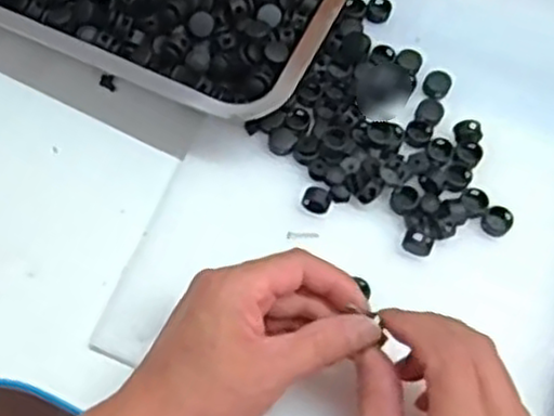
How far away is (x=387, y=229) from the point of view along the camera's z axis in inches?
19.29

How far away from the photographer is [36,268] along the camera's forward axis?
1.552ft

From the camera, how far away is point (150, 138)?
51.2 cm

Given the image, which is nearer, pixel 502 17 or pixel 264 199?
pixel 264 199

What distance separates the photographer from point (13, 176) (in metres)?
0.496

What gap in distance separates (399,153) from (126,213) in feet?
0.587

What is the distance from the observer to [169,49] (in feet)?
1.633

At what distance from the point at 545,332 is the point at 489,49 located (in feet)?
0.654

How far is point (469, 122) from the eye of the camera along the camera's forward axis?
51.8 cm

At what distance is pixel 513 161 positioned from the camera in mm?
519

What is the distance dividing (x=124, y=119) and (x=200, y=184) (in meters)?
0.075

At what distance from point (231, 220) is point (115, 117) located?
0.372 ft

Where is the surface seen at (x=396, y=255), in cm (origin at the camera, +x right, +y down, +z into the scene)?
(7.0, 2.8, 48.4)

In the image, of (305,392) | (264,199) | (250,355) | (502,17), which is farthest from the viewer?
(502,17)

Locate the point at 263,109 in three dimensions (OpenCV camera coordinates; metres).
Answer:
(-0.009, -0.059, 0.470)

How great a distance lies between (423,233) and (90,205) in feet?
0.686

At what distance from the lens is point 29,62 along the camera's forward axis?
53.0 cm

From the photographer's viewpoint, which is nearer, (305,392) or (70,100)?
(305,392)

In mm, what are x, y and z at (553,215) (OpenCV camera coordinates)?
(167, 4, 507)

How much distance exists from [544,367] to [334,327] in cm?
14.2

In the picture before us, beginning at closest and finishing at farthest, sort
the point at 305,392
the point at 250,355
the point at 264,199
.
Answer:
the point at 250,355 < the point at 305,392 < the point at 264,199

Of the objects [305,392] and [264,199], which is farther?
[264,199]

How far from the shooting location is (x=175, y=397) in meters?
0.376
